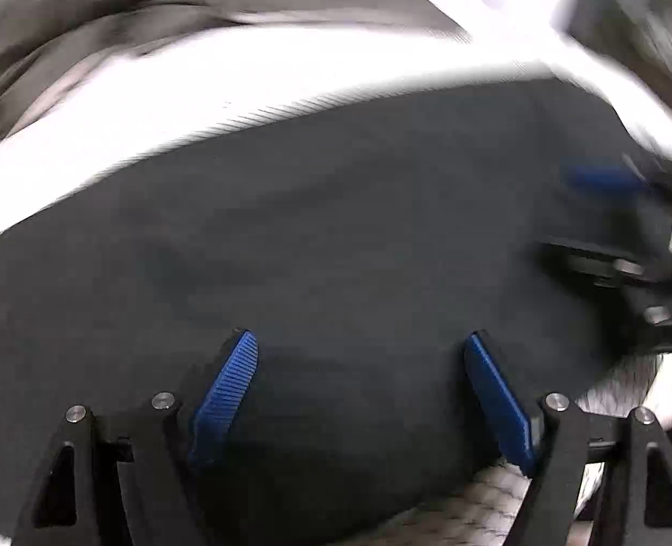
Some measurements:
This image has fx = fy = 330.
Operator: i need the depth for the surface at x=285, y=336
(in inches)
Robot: 6.1 in.
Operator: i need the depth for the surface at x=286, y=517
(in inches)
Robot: 4.5 in.
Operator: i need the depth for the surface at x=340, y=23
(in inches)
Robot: 19.8 in.
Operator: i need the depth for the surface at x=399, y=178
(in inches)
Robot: 8.2 in.
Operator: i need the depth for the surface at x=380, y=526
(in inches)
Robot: 4.5 in.
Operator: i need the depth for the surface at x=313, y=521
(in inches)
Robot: 4.5 in.
